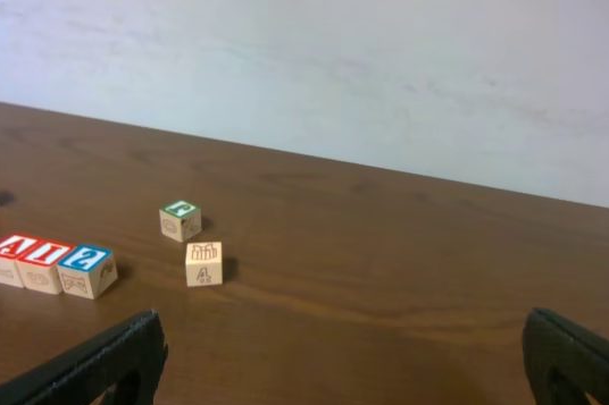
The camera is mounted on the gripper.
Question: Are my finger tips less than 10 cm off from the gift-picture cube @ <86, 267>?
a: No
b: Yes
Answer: a

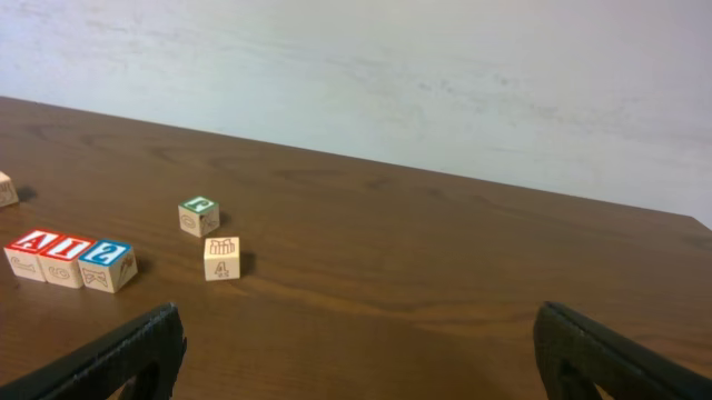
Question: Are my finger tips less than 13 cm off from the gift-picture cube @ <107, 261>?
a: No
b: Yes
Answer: a

